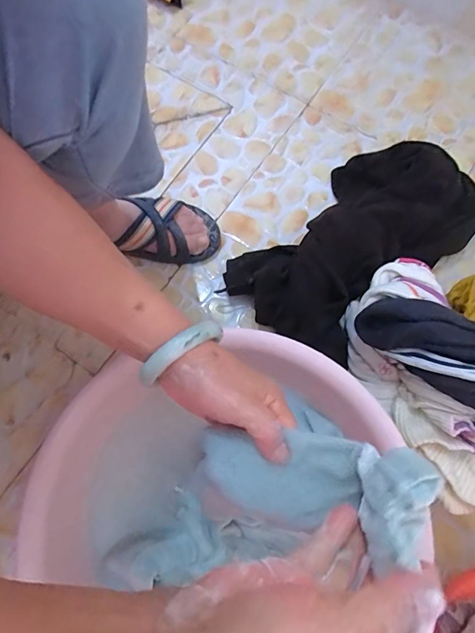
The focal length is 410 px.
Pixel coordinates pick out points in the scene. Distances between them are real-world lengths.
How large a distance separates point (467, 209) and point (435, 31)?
0.401 meters

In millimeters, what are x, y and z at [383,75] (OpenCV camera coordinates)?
(261, -434, 759)

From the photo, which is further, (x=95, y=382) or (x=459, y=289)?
(x=459, y=289)

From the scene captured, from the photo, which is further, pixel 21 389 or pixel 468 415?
pixel 21 389

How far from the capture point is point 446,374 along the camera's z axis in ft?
1.437

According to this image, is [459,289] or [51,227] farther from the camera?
[459,289]

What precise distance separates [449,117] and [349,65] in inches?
8.06

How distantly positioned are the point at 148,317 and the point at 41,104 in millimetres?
150

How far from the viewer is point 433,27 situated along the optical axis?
779 mm

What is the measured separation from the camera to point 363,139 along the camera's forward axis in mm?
711

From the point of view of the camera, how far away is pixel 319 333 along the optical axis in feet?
1.876

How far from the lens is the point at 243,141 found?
718 mm

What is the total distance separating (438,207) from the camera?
59.0 cm

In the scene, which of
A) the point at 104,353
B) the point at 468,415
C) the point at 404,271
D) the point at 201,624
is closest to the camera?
the point at 201,624

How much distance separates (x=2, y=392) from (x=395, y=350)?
537mm

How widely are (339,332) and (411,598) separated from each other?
394 millimetres

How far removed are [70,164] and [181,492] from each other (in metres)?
0.361

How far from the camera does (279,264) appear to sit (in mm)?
595

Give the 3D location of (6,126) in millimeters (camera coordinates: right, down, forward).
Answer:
(-149, -121, 260)

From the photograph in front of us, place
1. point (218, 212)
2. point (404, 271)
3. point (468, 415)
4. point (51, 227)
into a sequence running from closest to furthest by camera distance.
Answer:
point (51, 227) < point (468, 415) < point (404, 271) < point (218, 212)

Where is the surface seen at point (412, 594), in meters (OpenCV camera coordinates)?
(0.081, 0.131, 0.189)

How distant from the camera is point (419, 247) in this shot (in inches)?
23.39

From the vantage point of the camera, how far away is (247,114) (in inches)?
28.85
